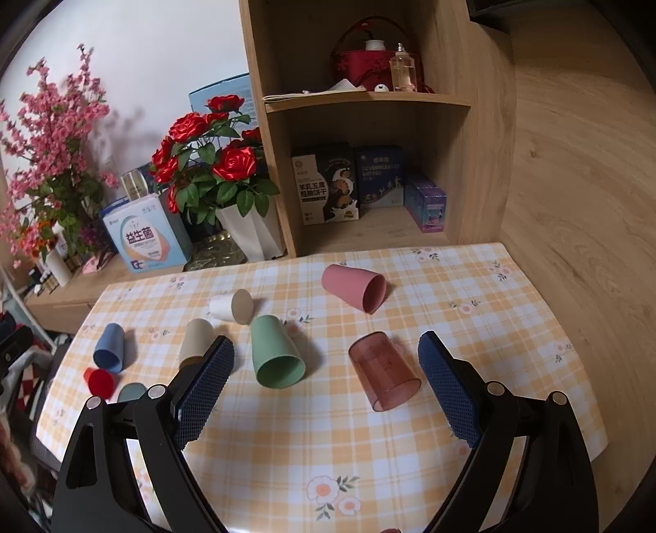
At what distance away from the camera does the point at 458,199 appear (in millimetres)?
536

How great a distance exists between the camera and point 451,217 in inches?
23.48

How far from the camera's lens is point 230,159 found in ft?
1.334

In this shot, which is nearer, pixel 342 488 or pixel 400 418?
pixel 342 488

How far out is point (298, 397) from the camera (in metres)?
0.332

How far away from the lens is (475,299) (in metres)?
0.428

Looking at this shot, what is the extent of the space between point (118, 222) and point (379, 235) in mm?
810

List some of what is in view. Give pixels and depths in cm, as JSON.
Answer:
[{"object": "wooden shelf", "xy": [369, 98], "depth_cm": 37.7}, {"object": "maroon cup", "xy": [383, 375], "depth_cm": 27.9}]

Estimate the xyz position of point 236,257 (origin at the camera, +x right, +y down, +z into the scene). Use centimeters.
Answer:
(-24.7, -4.2, 69.2)

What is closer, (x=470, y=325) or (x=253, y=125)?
(x=470, y=325)

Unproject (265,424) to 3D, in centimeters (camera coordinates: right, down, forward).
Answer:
(-8.0, 21.1, 30.1)

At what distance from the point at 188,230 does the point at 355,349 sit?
703 millimetres

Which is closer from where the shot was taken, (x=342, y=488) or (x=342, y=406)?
(x=342, y=488)

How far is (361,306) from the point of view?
41.4 centimetres

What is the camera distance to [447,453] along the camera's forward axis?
9.08 inches

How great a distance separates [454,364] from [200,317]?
50.9cm

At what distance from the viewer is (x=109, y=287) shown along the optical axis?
635mm

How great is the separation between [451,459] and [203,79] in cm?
111.0
